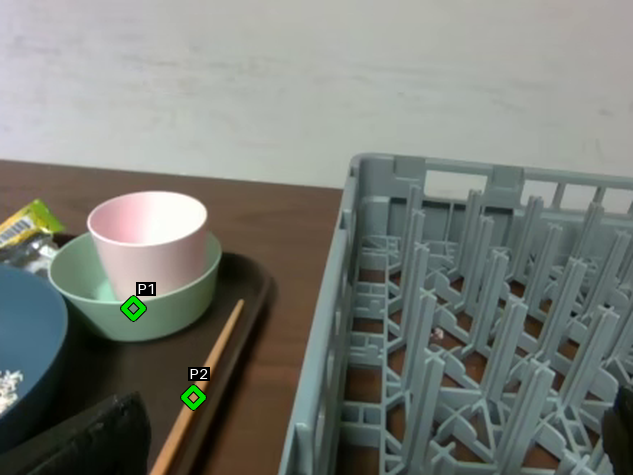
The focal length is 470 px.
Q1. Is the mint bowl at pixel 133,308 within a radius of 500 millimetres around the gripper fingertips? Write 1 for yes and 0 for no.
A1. 1

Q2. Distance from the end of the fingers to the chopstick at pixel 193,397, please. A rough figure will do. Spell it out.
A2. Two hundred thirty millimetres.

